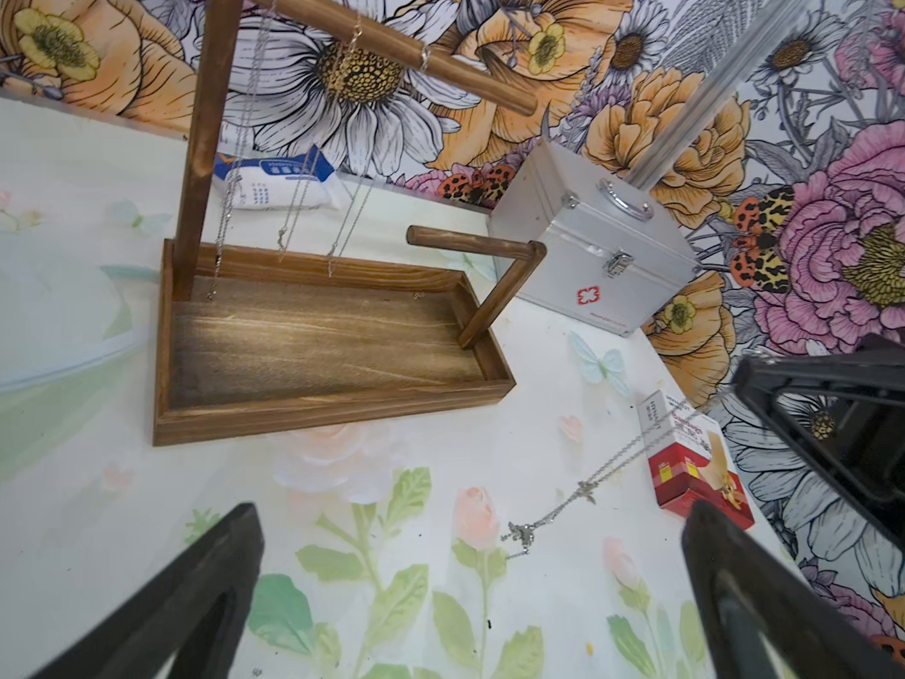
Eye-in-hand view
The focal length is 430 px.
the brown wooden jewelry display stand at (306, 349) side relative to gripper (left/right) = Left.
axial distance tip to the brown wooden jewelry display stand = 25.9 centimetres.
